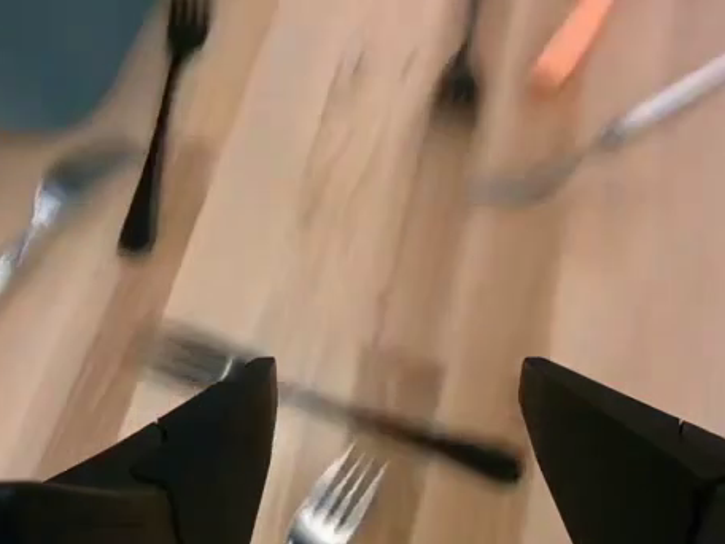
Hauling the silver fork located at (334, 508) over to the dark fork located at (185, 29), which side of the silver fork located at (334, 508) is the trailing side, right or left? Right.
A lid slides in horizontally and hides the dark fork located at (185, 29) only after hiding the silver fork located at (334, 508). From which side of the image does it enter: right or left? Right.
